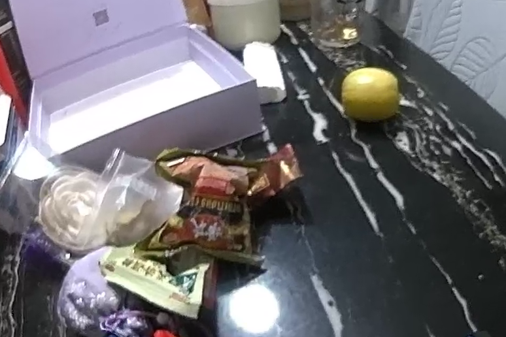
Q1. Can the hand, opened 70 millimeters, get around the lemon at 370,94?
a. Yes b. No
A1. a. Yes

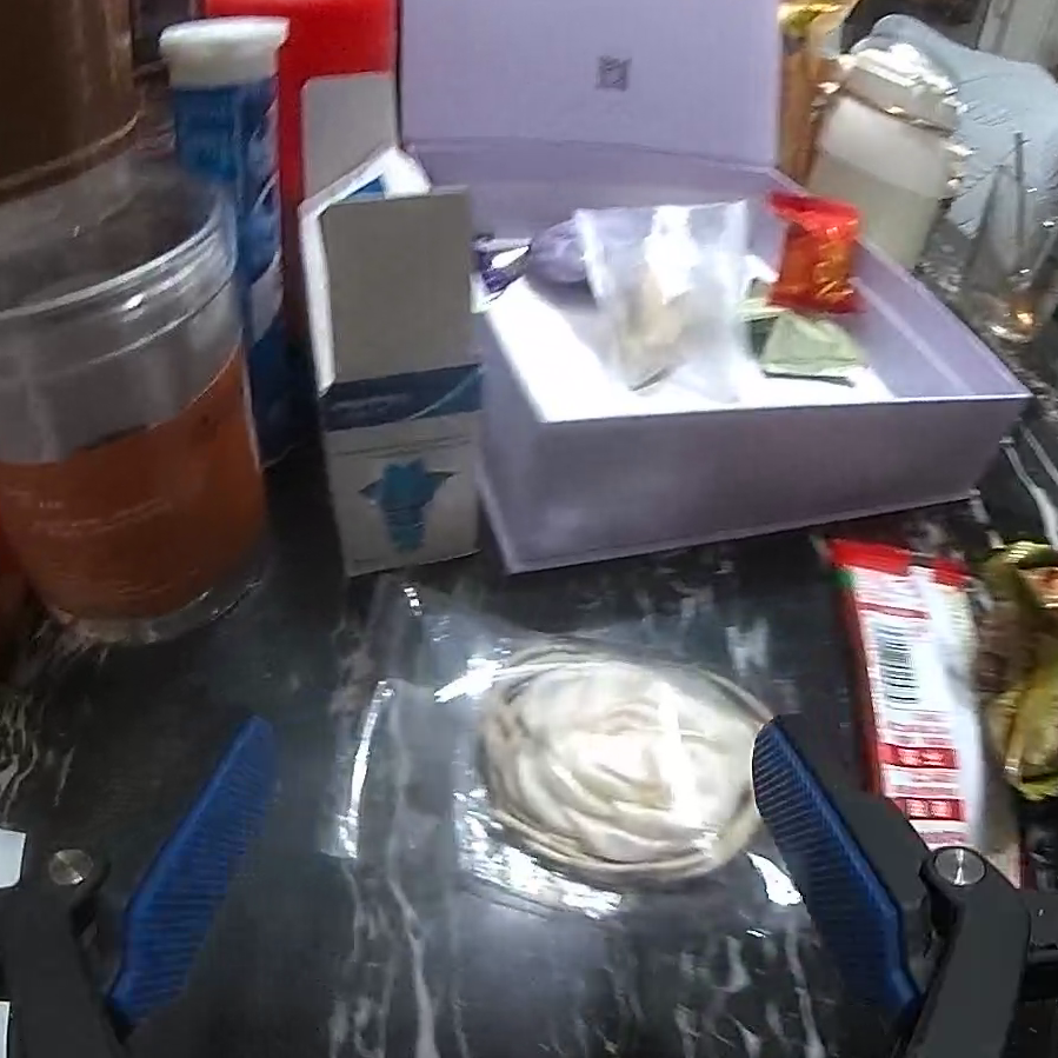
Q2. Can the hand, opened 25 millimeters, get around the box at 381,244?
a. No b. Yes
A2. a. No

